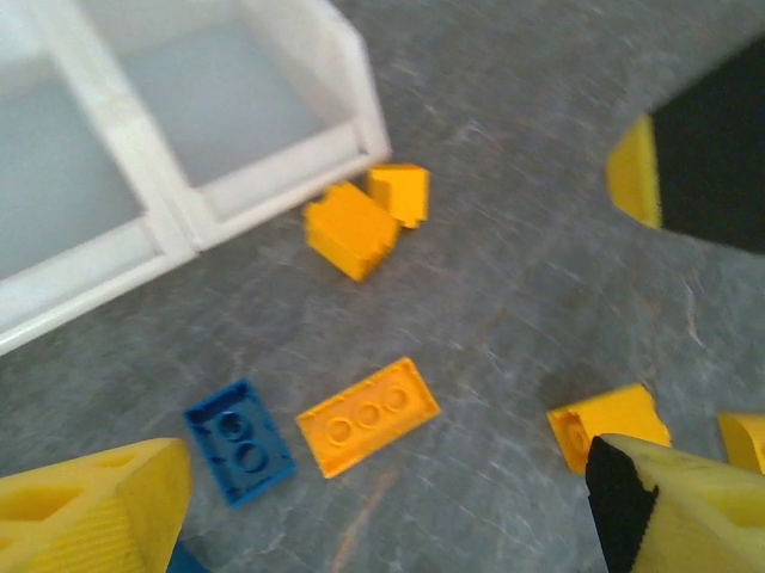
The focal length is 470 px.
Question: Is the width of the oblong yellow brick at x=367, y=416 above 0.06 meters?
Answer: nope

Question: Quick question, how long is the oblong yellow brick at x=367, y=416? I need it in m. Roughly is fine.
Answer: It's 0.06 meters long.

